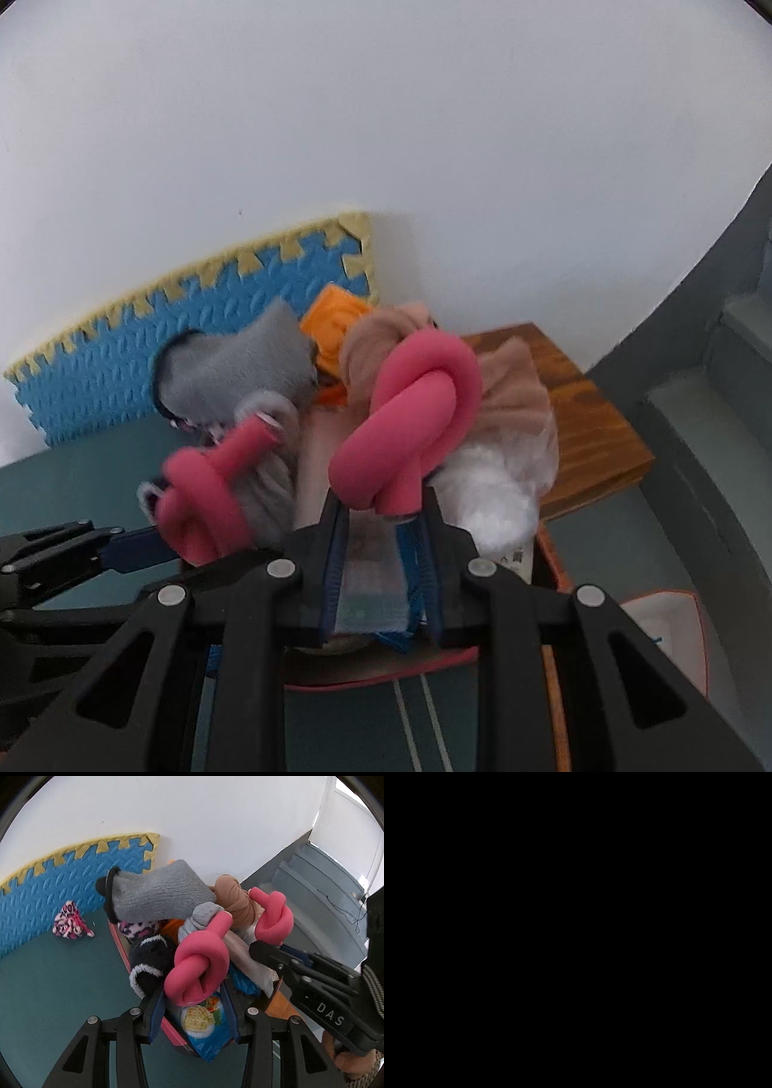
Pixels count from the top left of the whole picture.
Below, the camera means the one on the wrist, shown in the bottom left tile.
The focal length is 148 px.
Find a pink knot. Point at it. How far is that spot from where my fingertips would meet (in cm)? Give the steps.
Where the fingertips would meet: at (193, 981), depth ≈ 13.1 cm
Pink knot: at (199, 965), depth ≈ 9.2 cm
Forward = object depth - fingertip depth = 9.2 - 13.1 = -3.9 cm
Right of the fingertips ≈ 0.4 cm
Down from the fingertips ≈ -2.0 cm
Distance = √(forward² + right² + down²) = √((-3.9)² + 0.4² + (-2.0)²) = 4.4 cm
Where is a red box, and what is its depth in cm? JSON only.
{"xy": [119, 944], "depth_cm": 15.3}
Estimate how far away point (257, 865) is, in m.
0.63
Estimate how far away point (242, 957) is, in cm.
12.7
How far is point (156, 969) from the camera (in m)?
0.10
